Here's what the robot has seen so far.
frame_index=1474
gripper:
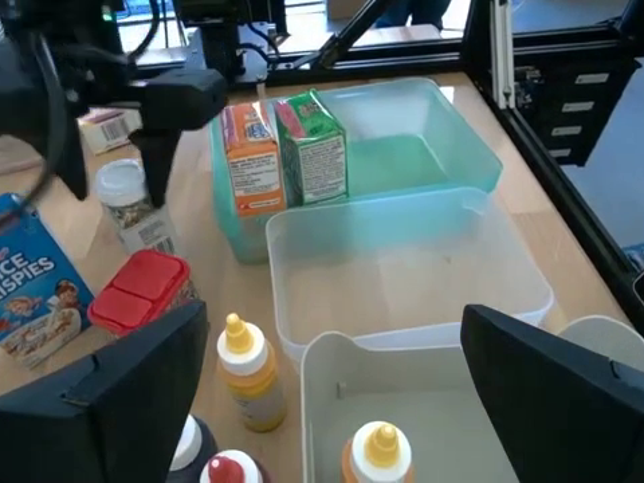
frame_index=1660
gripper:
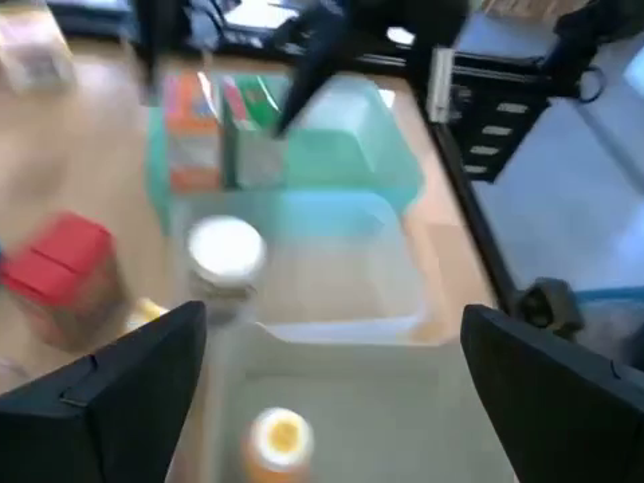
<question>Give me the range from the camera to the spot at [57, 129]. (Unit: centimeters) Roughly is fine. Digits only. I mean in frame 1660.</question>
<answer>46</answer>
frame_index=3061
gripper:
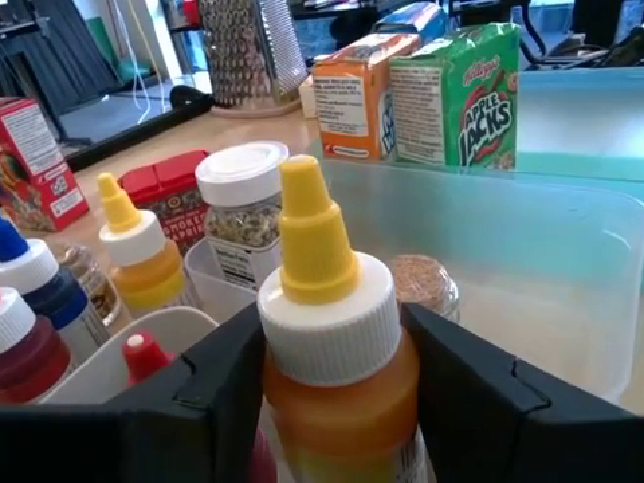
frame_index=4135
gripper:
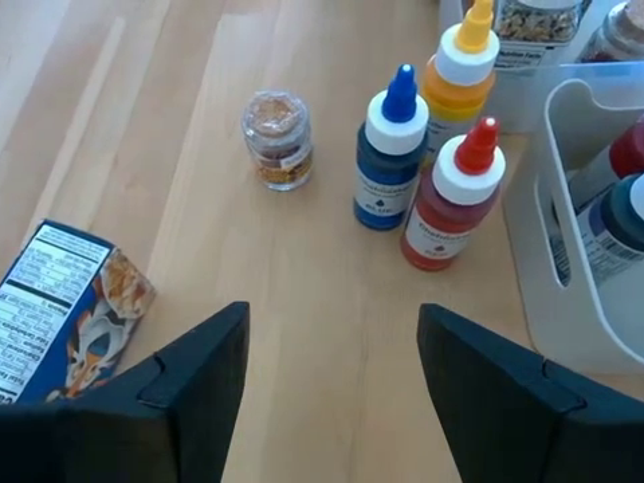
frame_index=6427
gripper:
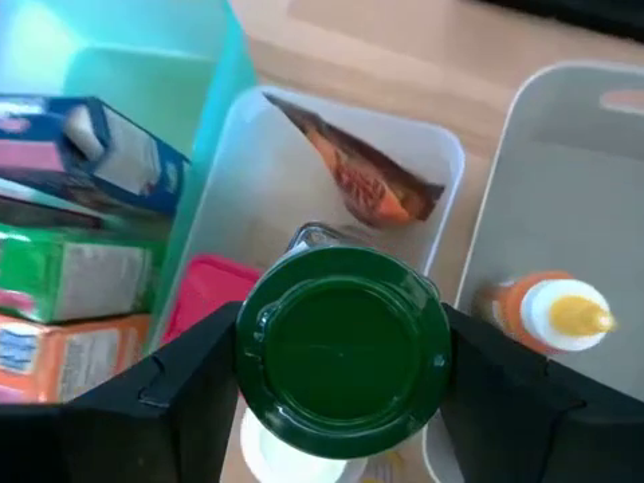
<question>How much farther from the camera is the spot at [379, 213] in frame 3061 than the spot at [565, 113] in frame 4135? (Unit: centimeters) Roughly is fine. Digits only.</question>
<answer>5</answer>
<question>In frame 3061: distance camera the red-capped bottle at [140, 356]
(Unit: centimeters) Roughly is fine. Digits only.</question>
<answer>11</answer>
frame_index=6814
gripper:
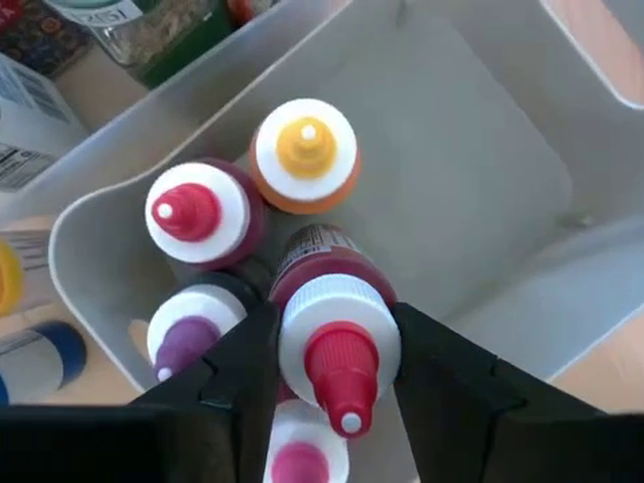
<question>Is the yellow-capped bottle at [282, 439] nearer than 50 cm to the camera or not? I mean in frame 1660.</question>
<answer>Yes</answer>
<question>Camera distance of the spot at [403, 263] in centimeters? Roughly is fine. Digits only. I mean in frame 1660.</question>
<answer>39</answer>
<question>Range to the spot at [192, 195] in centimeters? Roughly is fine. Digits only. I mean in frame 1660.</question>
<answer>36</answer>
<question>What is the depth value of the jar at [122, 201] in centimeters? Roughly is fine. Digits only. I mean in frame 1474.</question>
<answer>32</answer>
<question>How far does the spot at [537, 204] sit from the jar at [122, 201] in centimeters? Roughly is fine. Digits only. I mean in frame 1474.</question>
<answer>40</answer>
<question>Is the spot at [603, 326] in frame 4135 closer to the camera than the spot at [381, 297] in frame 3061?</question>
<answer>No</answer>
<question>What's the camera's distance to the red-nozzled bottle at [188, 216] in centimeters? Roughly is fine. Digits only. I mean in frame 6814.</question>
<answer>11</answer>
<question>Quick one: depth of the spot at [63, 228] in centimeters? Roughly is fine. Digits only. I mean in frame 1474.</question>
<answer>45</answer>
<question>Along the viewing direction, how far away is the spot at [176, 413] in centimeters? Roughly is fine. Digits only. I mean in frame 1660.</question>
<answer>9</answer>
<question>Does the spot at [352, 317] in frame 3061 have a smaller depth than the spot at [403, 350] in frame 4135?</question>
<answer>Yes</answer>
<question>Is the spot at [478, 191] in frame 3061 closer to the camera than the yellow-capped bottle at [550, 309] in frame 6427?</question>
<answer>No</answer>
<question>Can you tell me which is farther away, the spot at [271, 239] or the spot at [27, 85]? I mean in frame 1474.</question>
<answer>spot at [271, 239]</answer>
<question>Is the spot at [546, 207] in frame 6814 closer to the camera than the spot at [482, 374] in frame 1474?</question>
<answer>No</answer>
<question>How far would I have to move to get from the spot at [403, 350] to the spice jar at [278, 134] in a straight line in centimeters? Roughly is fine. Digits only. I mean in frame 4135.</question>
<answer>14</answer>
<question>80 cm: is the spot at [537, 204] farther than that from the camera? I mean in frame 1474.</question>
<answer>No</answer>
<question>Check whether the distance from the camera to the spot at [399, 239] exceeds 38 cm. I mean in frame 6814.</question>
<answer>No</answer>
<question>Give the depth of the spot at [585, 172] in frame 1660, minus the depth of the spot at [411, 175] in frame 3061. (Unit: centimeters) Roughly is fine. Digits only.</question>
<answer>208</answer>
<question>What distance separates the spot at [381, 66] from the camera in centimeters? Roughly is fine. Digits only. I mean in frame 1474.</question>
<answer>65</answer>
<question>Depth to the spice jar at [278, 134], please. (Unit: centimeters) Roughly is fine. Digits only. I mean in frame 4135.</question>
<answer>24</answer>
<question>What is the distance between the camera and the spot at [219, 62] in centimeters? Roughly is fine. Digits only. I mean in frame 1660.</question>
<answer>61</answer>
